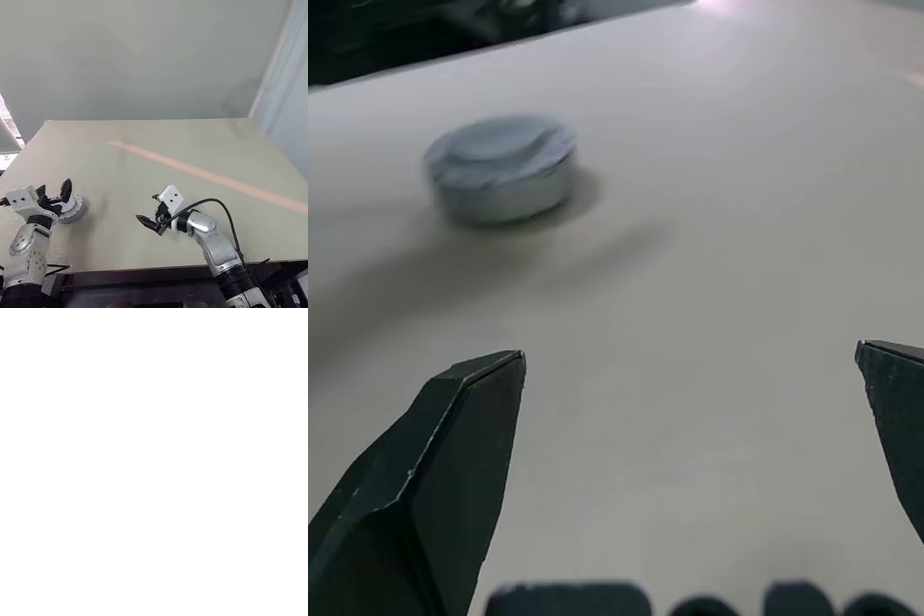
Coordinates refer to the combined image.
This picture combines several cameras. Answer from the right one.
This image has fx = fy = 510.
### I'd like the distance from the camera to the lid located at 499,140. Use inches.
~11.6 inches

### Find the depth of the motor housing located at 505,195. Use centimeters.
~28.0 centimeters

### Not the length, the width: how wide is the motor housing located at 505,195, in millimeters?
~83 millimeters

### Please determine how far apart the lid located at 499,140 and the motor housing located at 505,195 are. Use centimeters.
~3.9 centimeters

